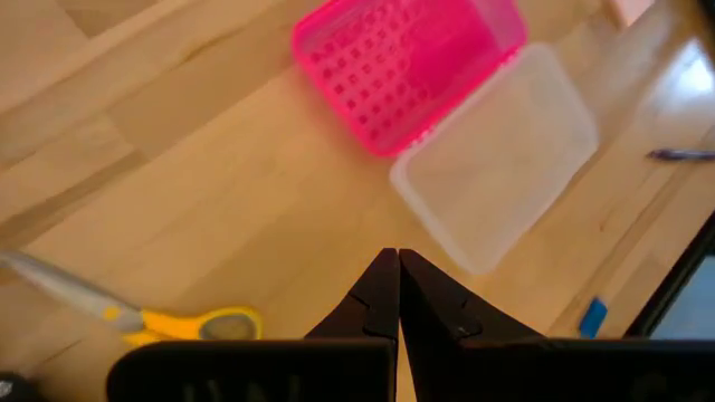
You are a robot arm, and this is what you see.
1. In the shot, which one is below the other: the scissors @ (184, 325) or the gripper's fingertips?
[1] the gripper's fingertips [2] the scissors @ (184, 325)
[2] the scissors @ (184, 325)
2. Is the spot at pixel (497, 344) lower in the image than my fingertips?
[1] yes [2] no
[1] yes
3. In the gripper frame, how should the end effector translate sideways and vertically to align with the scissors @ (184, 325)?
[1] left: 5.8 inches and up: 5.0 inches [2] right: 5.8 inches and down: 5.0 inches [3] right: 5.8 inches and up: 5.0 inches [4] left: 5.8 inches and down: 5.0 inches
[4] left: 5.8 inches and down: 5.0 inches
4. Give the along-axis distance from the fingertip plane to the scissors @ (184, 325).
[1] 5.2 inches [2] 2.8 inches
[1] 5.2 inches
